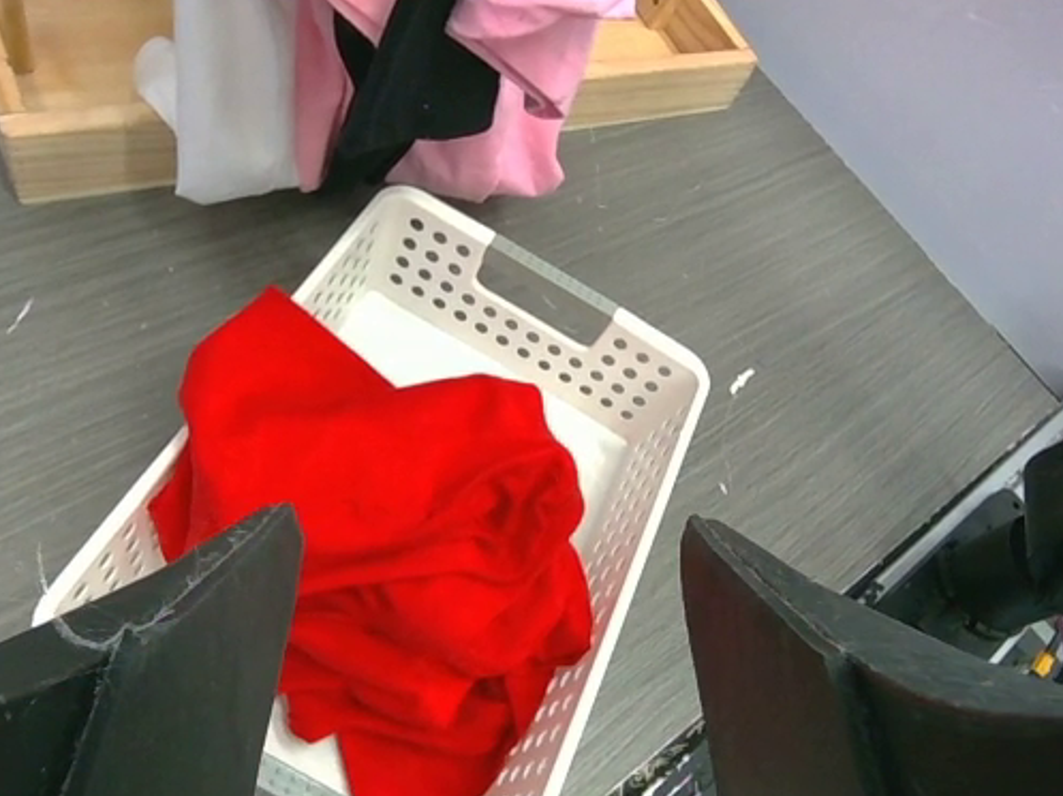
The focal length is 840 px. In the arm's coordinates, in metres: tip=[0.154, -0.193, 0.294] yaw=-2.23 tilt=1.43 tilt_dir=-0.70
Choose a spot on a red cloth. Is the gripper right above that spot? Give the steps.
Red cloth: at (437, 495)
Going straight down, the gripper lands at: (303, 773)
Error right in the image ≈ 0.027 m
Error up in the image ≈ 0.088 m
Image right, in the arm's axes = (cos(yaw), sin(yaw)) = (cos(-2.23), sin(-2.23)) = (-0.612, -0.790)
Image up, in the arm's axes = (-sin(yaw), cos(yaw)) = (0.790, -0.612)
Move = error right · image right + error up · image up = 0.027 · (-0.612, -0.790) + 0.088 · (0.790, -0.612) = (0.053, -0.075) m
Target = tip + move = (0.154, -0.193) + (0.053, -0.075) = (0.207, -0.268) m
Length of the move = √(0.053² + (-0.075)²) = 0.092 m
Lined up (within 0.02 m)? 0.092 ≥ 0.02, so no
